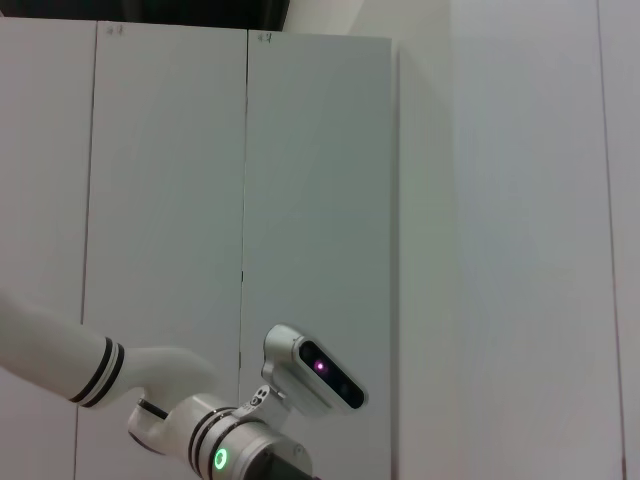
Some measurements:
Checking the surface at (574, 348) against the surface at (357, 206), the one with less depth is the surface at (574, 348).
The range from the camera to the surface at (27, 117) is 4.9ft.
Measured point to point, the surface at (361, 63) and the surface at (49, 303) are 3.2ft apart.
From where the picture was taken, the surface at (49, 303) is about 4.8ft away.
